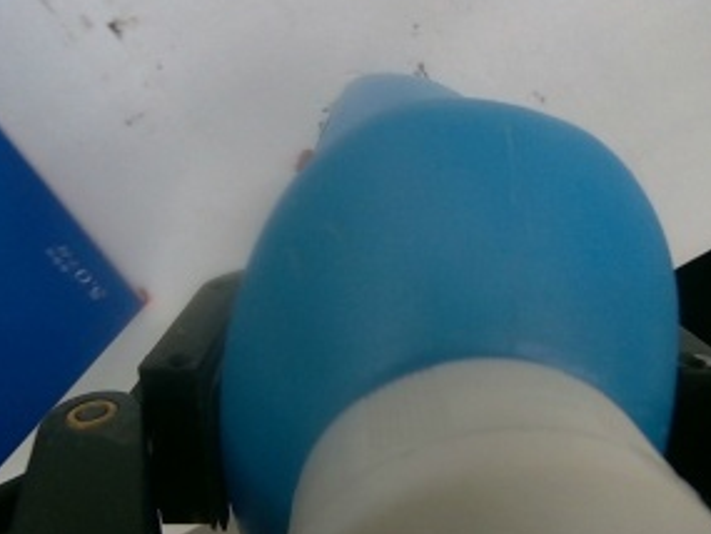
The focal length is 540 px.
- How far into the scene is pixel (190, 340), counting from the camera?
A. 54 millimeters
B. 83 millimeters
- B. 83 millimeters
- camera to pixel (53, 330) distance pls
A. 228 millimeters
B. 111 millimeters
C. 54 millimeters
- A. 228 millimeters
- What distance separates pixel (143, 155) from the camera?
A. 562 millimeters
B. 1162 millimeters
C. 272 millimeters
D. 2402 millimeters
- C. 272 millimeters
